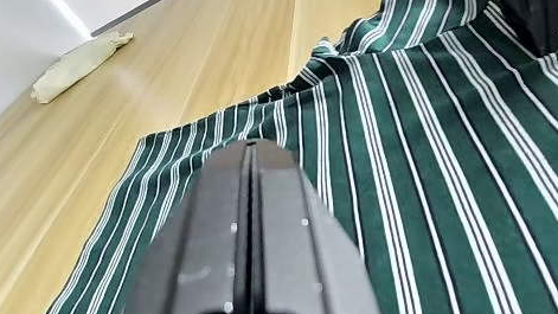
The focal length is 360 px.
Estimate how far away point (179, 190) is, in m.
0.305
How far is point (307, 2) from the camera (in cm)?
45.0
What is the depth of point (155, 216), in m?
0.296
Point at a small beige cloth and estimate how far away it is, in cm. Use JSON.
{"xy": [77, 63], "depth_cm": 70.7}
